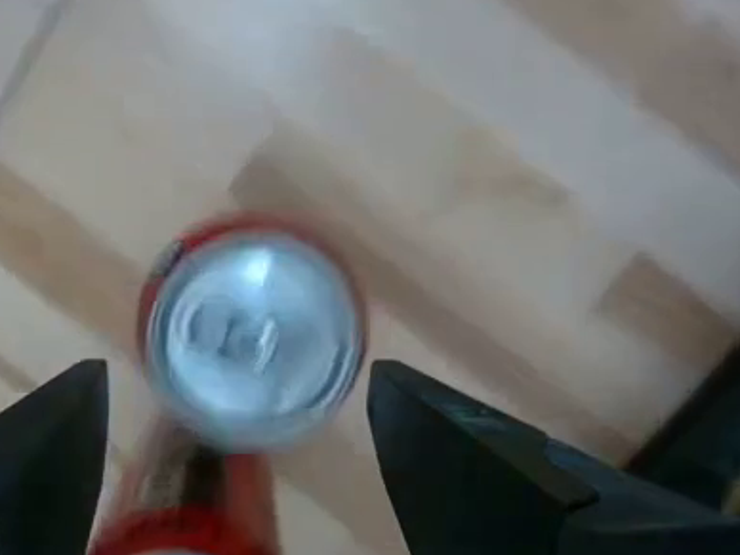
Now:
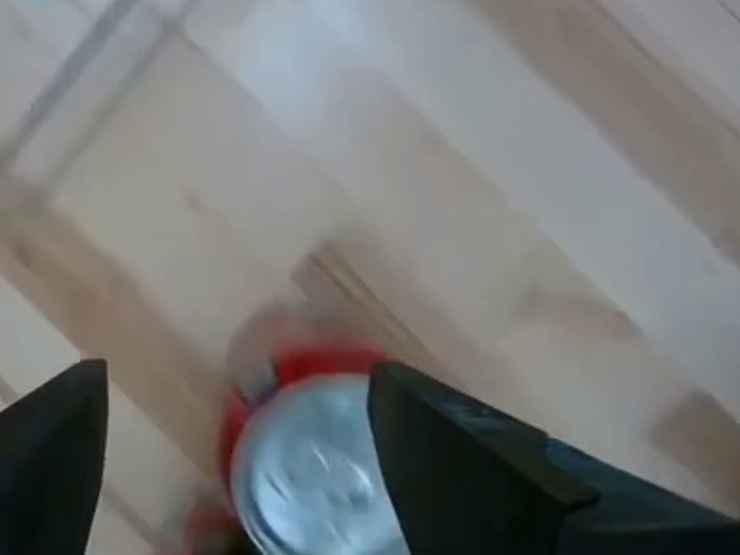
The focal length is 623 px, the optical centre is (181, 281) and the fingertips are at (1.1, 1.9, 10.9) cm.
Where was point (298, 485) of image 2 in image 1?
[211, 345]
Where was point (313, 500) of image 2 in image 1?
[227, 357]
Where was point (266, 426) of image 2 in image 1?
[173, 294]
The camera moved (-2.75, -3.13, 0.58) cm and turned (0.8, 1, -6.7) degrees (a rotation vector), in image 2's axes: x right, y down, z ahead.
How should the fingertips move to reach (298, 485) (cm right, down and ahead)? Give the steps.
In image 1: (211, 345)
Lens distortion: small
Without the rotation = (211, 345) rotated by (-0.8, -1, 6.7) degrees = (192, 356)
Parallax in y = 356 - 485 = -129 px
Pixels from centre = 356 - 281 = 75 px
Depth = (focal length * move down - pixels from centre * move ahead) / parallax = (623 * (-3.13) - 75 * 0.58) / (-129) = (-1949.99 - 43.5) / (-129) = -1993.49 / (-129) = 15.5 cm
Right of the camera = (x - centre x) * depth / focal length = (298 - 181) * 15.5 / 623 = 2.9 cm
Down from the camera = (y - centre y) * depth / focal length = (485 - 281) * 15.5 / 623 = 5.1 cm
From the fingertips = (right, down, depth) - fingertips = (2.9, 5.1, 15.5) - (1.1, 1.9, 10.9) = (1.8, 3.2, 4.6) cm
Is that point where the fingertips would close? no
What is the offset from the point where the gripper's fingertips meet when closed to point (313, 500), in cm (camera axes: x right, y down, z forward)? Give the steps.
In image 1: (227, 357)
Lens distortion: small
Without the rotation = (227, 357) rotated by (-0.8, -1, 6.7) degrees = (206, 370)
Parallax in y = 370 - 500 = -130 px
Pixels from centre = 370 - 281 = 89 px
Depth = (focal length * move down - pixels from centre * move ahead) / parallax = (623 * (-3.13) - 89 * 0.58) / (-130) = (-1949.99 - 51.62) / (-130) = -2001.61 / (-130) = 15.4 cm
Right of the camera = (x - centre x) * depth / focal length = (313 - 181) * 15.4 / 623 = 3.3 cm
Down from the camera = (y - centre y) * depth / focal length = (500 - 281) * 15.4 / 623 = 5.4 cm
From the fingertips = (right, down, depth) - fingertips = (3.3, 5.4, 15.4) - (1.1, 1.9, 10.9) = (2.2, 3.5, 4.5) cm
Is that point where the fingertips would close? no
